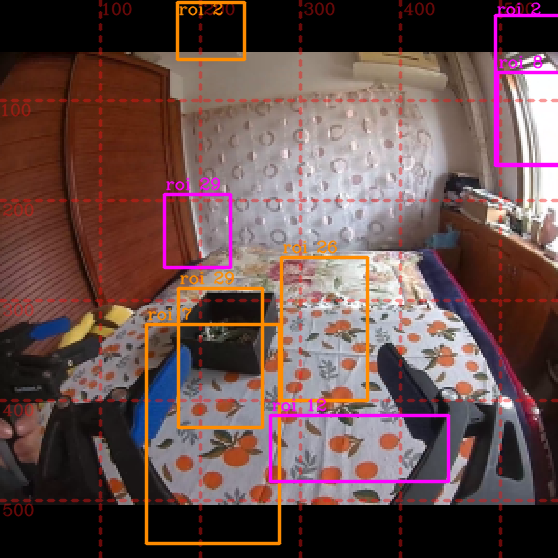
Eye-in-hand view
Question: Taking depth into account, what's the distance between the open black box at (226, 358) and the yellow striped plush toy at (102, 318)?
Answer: Around 54.0 centimetres.

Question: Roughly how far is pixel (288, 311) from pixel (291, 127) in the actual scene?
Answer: About 196.3 centimetres, straight-line.

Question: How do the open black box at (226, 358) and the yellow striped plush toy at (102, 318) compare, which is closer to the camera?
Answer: Should be the open black box.

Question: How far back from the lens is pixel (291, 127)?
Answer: Around 176.6 centimetres.

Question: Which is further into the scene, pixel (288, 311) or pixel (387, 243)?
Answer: The farther one is pixel (387, 243).

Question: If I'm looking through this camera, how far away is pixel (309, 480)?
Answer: Depth: 15.1 centimetres.

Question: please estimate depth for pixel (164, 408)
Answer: Maybe 7.5 centimetres.

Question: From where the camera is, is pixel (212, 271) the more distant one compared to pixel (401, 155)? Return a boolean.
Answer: false

